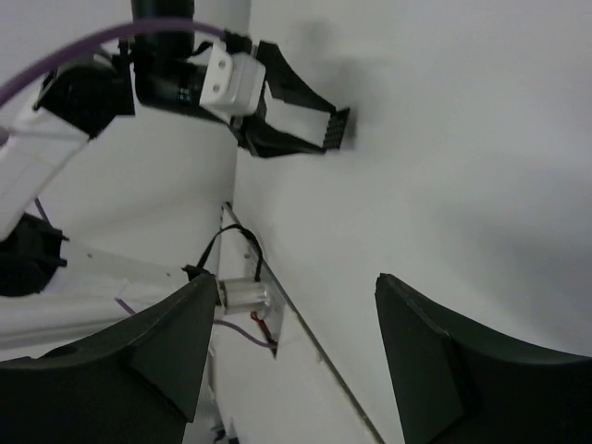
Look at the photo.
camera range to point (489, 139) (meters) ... 0.27
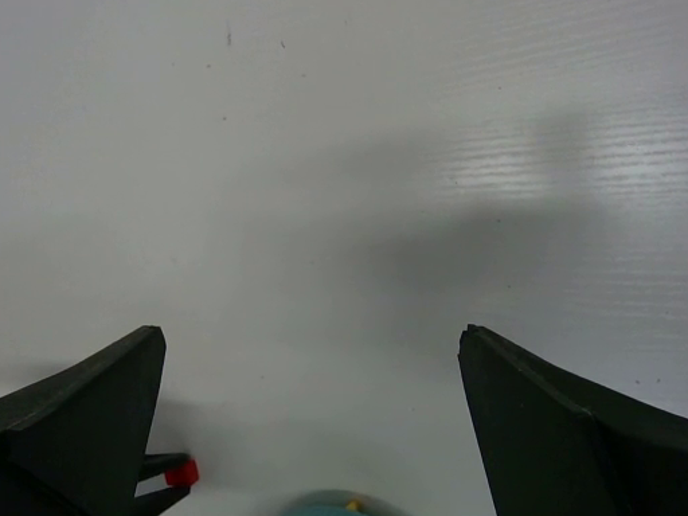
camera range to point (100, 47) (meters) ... 0.36
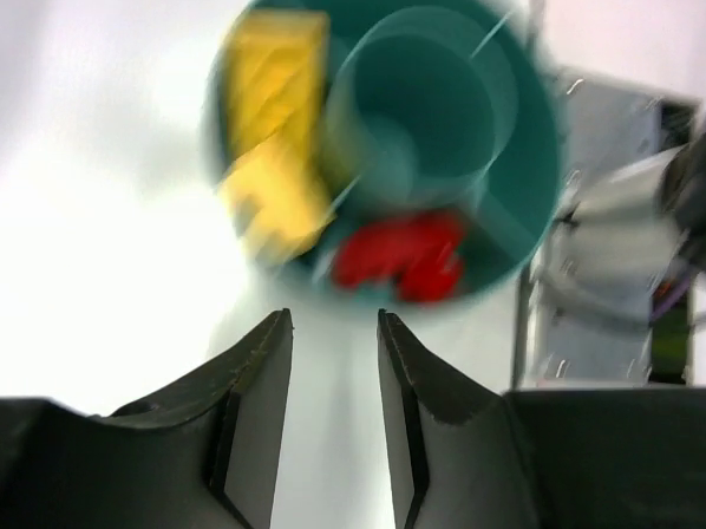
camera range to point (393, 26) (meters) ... 0.16
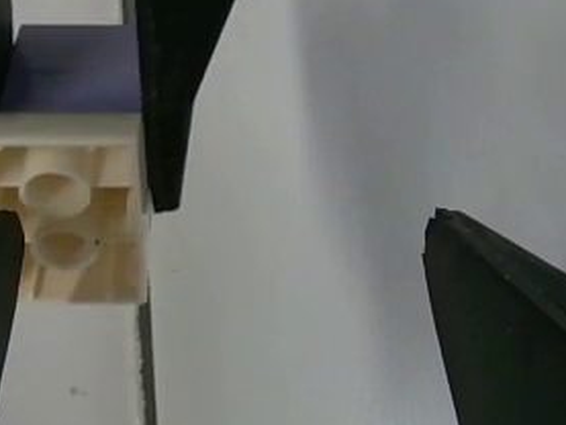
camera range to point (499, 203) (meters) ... 0.32
